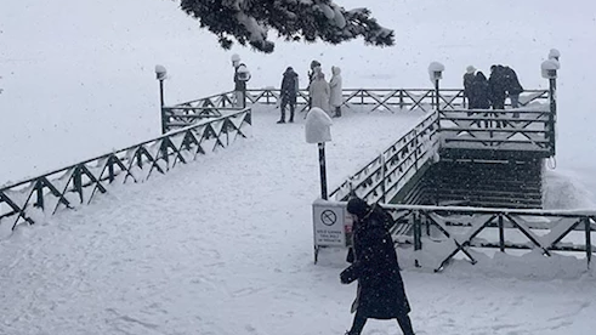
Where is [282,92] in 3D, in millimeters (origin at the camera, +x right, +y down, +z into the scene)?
(-482, -2283, 23886)

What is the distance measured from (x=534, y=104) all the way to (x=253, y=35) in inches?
667

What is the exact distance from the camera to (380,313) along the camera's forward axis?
721 cm

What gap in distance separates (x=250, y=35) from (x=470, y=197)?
1419 cm

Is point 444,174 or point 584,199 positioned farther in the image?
point 584,199

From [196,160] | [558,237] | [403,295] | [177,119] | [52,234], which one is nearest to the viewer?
[403,295]

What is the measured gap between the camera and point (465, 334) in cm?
799

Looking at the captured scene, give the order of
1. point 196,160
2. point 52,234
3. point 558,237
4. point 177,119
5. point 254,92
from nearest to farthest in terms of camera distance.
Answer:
point 558,237 → point 52,234 → point 196,160 → point 177,119 → point 254,92

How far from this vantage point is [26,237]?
1203 cm

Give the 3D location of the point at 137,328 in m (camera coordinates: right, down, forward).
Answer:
(-1.71, 1.71, 8.41)

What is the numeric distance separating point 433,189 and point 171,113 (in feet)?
29.0

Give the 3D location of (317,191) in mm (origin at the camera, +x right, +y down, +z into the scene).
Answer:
(365, 442, 14819)

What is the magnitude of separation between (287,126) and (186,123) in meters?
3.41

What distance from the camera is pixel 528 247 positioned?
991 cm

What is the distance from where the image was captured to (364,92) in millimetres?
26516

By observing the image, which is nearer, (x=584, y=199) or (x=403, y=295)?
(x=403, y=295)

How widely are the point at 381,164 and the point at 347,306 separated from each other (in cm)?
519

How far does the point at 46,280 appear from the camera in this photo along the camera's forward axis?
33.0 ft

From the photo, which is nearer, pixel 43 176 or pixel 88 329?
pixel 88 329

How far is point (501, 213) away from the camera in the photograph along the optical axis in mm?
9881

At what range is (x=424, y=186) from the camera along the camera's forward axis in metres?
19.7

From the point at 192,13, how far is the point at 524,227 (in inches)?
190

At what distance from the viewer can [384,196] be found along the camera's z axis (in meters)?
13.5
